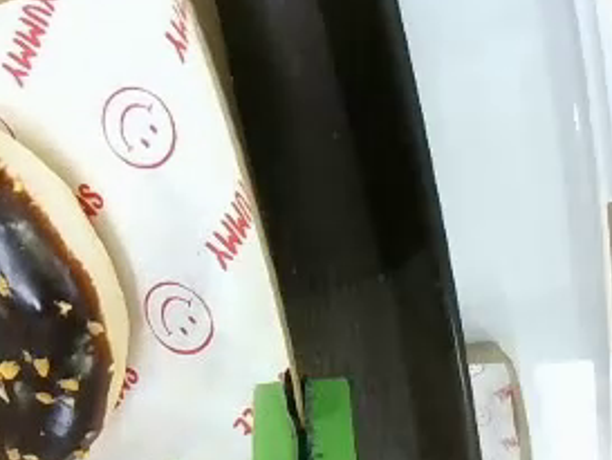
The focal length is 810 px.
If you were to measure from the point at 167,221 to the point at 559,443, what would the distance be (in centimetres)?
40.3

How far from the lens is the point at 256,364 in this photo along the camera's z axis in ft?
0.552

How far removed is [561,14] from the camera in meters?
0.367

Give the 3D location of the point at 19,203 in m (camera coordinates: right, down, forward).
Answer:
(-0.057, -0.005, 0.154)

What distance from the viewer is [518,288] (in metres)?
0.444

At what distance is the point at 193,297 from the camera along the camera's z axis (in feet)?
0.546

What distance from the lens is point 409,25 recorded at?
1.260 feet

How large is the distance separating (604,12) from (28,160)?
11.28 inches

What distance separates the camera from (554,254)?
16.99 inches

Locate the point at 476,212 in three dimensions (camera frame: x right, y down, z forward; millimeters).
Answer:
(90, -9, 425)

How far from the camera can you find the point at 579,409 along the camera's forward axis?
47.4 centimetres

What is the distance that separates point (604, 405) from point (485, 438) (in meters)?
0.077

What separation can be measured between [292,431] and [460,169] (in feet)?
0.988

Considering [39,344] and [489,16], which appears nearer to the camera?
[39,344]

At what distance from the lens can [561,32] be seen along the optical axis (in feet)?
1.220

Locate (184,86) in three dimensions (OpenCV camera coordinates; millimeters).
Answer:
(-22, -27, 149)

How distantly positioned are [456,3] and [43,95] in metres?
0.265

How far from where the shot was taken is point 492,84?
392 mm

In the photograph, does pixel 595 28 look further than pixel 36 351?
Yes
